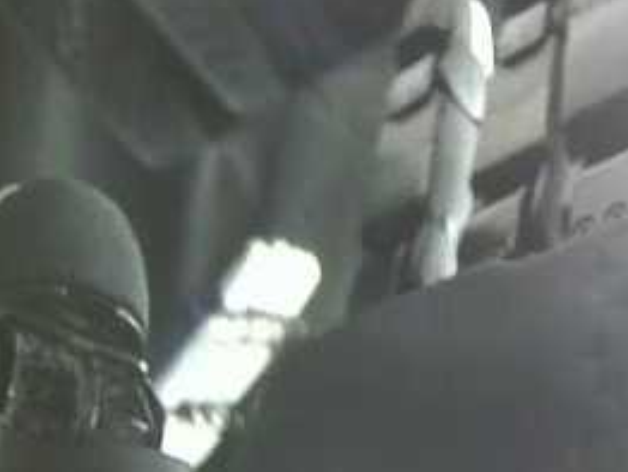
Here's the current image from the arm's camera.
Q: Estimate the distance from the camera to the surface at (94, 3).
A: 571 mm
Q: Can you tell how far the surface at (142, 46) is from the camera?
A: 582 mm
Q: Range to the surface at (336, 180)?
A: 769 mm
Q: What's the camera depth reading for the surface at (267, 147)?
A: 746 mm
